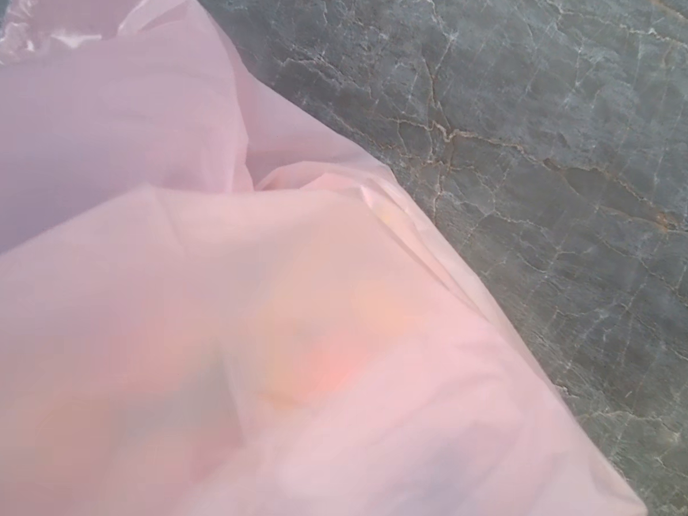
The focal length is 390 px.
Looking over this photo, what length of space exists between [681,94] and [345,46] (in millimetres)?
190

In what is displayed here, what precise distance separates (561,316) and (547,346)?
1.7cm

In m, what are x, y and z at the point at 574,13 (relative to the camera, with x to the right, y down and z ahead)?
(0.128, -0.128, 0.189)

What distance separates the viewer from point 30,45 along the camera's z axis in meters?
0.283

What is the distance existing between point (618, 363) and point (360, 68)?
21.1cm

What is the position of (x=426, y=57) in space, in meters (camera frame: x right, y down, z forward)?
(0.049, -0.108, 0.214)

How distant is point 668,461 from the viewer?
17.4 centimetres

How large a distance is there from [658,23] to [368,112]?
0.167 m

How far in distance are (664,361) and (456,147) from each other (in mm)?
156

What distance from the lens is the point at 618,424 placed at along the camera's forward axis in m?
0.182

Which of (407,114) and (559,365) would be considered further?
(407,114)

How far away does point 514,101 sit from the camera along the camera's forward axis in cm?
19.9

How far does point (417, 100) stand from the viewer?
0.216 metres

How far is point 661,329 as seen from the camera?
0.576 feet

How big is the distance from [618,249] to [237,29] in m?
0.251

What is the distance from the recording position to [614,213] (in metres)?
0.183

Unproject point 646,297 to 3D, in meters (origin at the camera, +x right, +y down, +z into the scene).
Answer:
(0.161, 0.020, 0.178)

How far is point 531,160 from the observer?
19.6 cm

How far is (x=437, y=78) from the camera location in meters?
0.212
